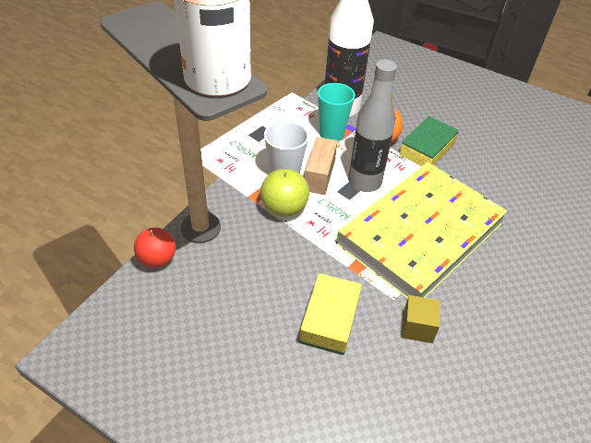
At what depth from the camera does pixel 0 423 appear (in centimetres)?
134.4

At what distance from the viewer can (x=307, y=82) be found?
2.33 m

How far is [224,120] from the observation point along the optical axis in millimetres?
2144

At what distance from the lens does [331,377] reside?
738 mm

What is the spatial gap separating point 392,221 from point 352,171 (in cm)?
12.8

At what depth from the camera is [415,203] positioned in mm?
911

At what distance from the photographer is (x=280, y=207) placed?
2.880 ft

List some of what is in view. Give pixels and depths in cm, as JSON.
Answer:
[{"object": "sponge", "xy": [330, 314], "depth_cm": 75.9}, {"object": "bottle", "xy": [374, 131], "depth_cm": 87.1}, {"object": "book", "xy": [420, 231], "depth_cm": 87.1}, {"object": "block", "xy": [320, 165], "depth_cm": 93.7}]

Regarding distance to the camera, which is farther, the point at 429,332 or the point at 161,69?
the point at 429,332

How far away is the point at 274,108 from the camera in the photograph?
111.6cm

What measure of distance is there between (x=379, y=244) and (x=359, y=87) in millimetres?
361

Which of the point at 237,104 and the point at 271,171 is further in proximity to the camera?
the point at 271,171

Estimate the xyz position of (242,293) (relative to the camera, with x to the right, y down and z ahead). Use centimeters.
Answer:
(-7.7, 10.4, 82.1)

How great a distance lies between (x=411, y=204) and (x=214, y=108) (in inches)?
16.77

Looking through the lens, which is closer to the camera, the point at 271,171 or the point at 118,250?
the point at 271,171

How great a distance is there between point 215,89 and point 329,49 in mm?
487

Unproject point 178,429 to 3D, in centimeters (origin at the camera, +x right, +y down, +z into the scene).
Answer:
(-14.2, 25.3, 68.4)

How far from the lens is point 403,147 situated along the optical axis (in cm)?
101.9
